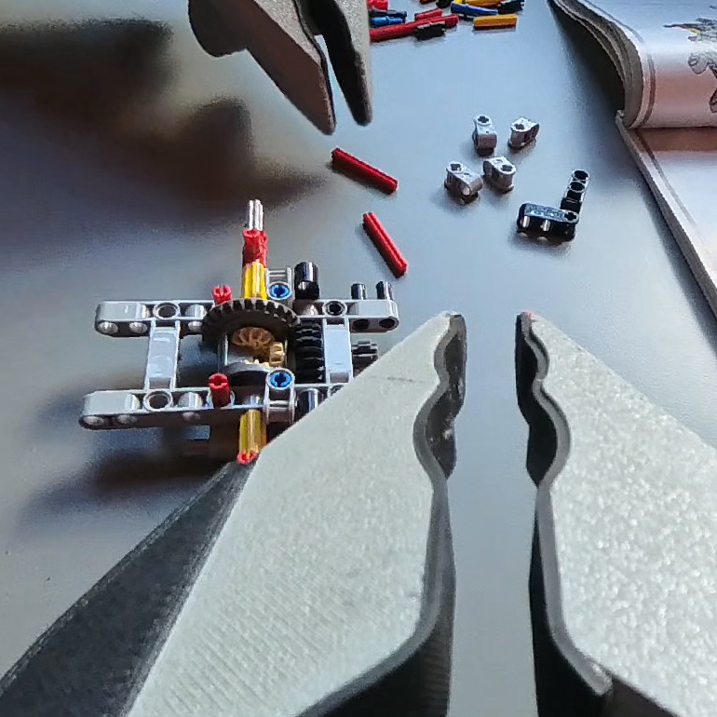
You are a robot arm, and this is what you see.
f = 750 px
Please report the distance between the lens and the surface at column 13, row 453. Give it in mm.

Roughly 228 millimeters from the viewpoint.

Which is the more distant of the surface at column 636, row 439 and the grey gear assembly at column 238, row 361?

It's the grey gear assembly at column 238, row 361.

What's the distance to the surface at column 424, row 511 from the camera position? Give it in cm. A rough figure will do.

Close to 9 centimeters.

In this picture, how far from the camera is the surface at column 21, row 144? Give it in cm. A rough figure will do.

I'd estimate 32 centimeters.

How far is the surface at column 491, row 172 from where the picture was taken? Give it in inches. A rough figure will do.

It's about 12 inches away.

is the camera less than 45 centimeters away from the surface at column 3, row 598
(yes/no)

yes

